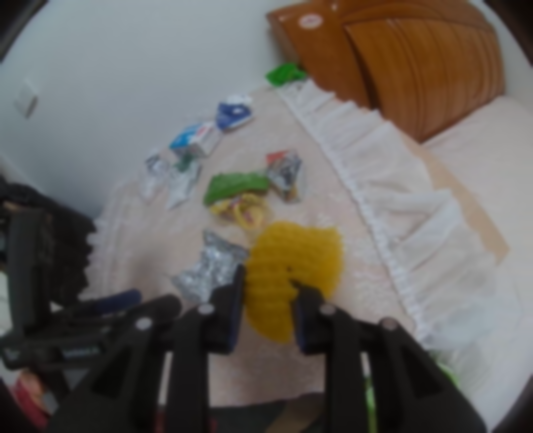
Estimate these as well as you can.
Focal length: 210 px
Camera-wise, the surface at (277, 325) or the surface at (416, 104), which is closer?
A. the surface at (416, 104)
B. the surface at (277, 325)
B.
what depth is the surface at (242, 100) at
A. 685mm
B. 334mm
B.
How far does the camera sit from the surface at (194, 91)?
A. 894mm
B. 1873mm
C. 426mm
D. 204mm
C.
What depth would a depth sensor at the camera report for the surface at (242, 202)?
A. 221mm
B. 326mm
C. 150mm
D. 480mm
A.
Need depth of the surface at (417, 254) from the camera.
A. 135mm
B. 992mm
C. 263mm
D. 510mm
A.
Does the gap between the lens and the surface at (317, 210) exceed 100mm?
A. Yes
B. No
A.
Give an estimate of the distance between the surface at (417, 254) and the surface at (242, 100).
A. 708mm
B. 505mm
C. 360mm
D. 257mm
C.
